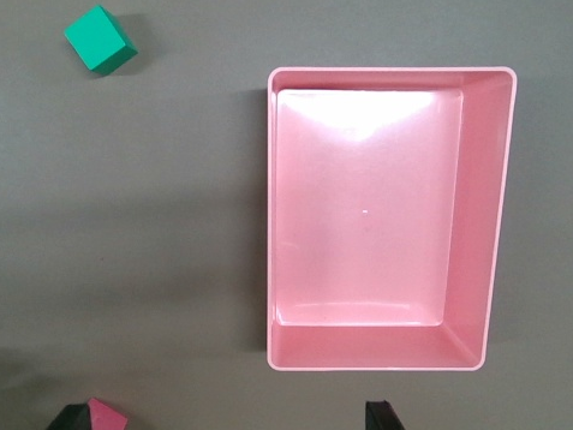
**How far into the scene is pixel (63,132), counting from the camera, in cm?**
Its depth is about 55.1cm.

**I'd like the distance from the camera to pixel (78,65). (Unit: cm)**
Roughly 53.8cm.

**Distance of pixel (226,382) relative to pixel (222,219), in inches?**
My estimate is 8.9in.

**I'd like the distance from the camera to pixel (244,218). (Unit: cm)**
About 57.9cm.

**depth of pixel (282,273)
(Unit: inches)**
Around 23.4in.

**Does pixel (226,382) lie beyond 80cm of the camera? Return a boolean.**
False

